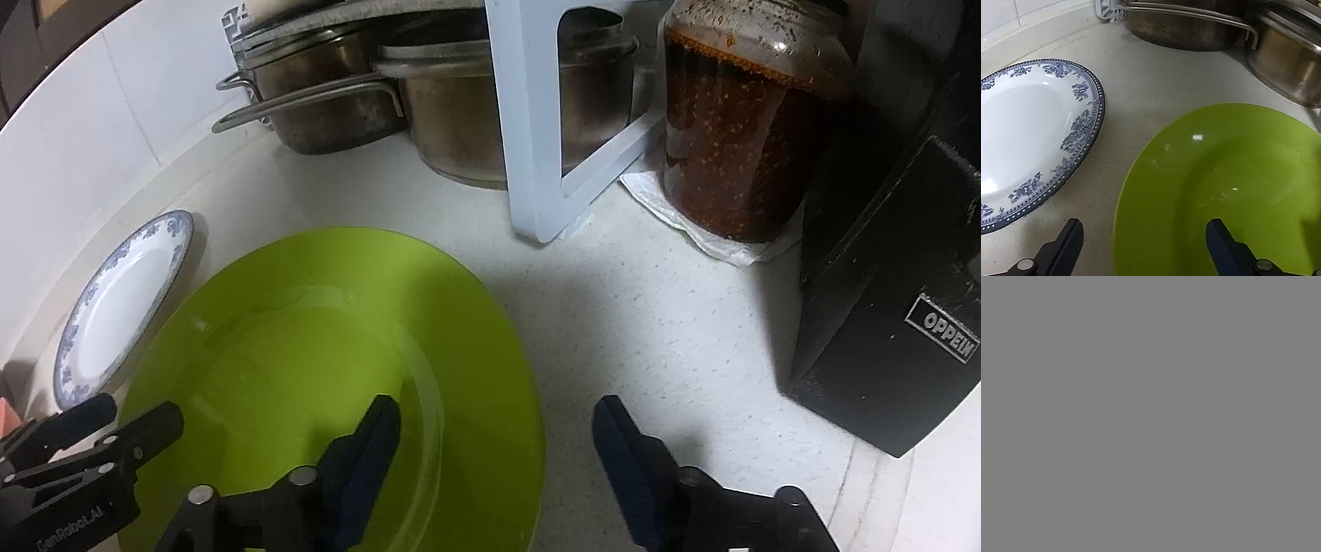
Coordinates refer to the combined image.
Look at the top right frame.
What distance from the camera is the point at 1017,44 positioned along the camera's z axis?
254 mm

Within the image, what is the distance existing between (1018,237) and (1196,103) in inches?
7.40

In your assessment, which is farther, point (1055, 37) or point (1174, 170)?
point (1055, 37)

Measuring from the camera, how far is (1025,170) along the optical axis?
5.82 inches

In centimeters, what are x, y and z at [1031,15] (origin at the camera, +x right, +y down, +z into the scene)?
(-17.5, -19.1, 25.4)

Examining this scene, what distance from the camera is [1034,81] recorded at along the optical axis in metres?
0.217

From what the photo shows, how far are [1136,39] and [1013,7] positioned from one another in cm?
19.3

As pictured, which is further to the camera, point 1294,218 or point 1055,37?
point 1055,37

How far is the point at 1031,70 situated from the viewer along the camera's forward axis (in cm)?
22.4

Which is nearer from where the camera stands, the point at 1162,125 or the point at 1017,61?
the point at 1162,125

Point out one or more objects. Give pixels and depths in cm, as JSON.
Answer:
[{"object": "large green plate", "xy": [1246, 208], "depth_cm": 13.4}]

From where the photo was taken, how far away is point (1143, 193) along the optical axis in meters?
0.122

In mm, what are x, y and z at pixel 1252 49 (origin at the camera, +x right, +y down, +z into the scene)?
(128, -117, 239)

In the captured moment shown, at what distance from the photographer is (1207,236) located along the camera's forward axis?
0.102 meters

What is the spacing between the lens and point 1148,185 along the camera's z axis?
126mm

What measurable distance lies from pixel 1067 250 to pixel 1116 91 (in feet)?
0.535

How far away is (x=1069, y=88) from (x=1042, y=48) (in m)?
0.150

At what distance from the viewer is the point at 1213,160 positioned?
6.04 inches
